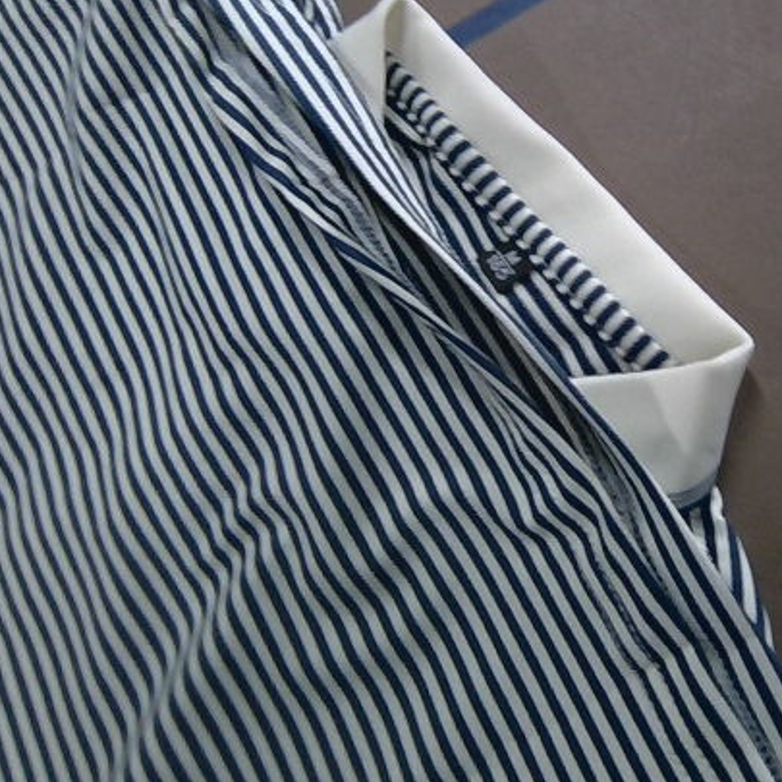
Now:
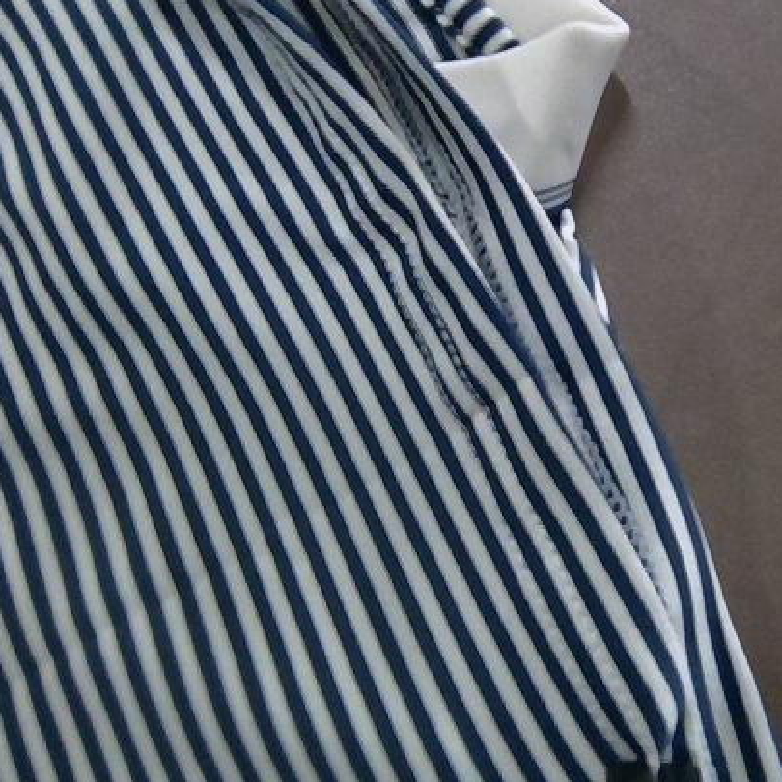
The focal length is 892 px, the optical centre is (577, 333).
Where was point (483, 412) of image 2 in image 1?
[654, 666]
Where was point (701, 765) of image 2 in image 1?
out of view
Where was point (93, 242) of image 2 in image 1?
[360, 529]
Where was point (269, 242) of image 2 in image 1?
[487, 524]
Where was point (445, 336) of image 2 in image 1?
[620, 608]
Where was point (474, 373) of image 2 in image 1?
[645, 638]
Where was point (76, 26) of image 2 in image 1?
[322, 344]
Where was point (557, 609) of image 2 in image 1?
out of view
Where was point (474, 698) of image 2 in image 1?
out of view
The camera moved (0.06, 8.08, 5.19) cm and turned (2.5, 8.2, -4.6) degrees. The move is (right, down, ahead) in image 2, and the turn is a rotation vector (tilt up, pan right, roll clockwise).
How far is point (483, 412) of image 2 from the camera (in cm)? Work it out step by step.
Match in image 1: (654, 666)
Lens distortion: small
With the camera's turn undone = (654, 666) rotated by (-2.5, -8.2, 4.6) degrees = (497, 711)
Disparity in y = 711 - 412 = 299 px
Pixels from centre = 711 - 333 = 378 px
Depth = (focal length * move down - pixels from centre * move ahead) / disparity = (892 * 8.08 - 378 * 5.19) / 299 = (7207.36 - 1961.82) / 299 = 5245.54 / 299 = 17.5 cm
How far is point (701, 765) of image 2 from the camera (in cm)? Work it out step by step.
Match in image 1: out of view, so can't triangulate
Estimated depth: about 15.3 cm
